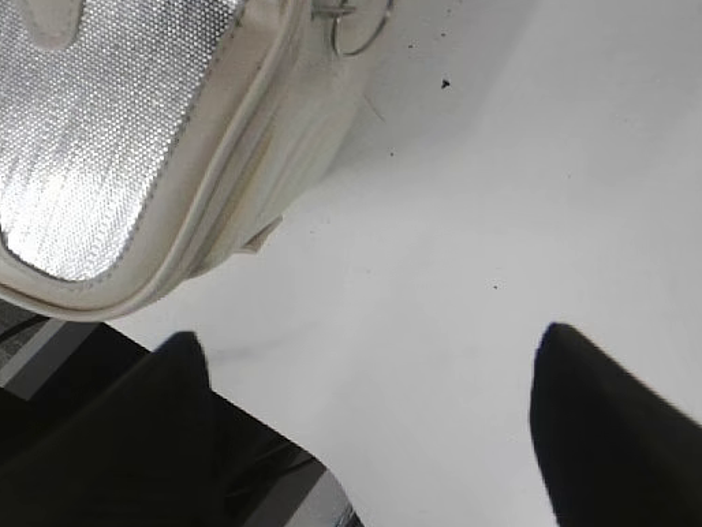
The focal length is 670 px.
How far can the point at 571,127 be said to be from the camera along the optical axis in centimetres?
24.7

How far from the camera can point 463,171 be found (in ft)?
0.870

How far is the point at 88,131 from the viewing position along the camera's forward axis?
0.177 m

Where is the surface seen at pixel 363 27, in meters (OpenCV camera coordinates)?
(0.005, -0.089, 0.251)

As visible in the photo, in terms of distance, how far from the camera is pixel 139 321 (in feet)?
1.124

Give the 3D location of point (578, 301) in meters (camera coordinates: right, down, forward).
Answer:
(0.091, 0.015, 0.267)

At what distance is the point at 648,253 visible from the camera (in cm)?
25.3

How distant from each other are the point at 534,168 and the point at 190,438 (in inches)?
7.33

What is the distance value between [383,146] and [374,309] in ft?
0.238

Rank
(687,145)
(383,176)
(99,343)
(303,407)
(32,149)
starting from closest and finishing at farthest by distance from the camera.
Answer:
1. (32,149)
2. (687,145)
3. (383,176)
4. (303,407)
5. (99,343)

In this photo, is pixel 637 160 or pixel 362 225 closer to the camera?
pixel 637 160

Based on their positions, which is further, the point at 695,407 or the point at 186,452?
the point at 695,407

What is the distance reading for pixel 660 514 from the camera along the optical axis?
73 mm

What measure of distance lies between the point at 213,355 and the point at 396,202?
0.125 metres

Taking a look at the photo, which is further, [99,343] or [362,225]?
[99,343]

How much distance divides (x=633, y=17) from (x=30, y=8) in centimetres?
18.9

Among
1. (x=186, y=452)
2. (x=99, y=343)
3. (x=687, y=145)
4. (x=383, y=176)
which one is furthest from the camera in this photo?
(x=99, y=343)

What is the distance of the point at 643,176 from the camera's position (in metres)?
0.244

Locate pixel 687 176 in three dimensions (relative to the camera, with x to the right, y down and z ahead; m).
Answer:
(0.122, -0.032, 0.240)

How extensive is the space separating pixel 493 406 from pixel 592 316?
6.0cm

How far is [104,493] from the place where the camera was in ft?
0.263

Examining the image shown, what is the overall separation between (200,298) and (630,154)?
202mm

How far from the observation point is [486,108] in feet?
0.835
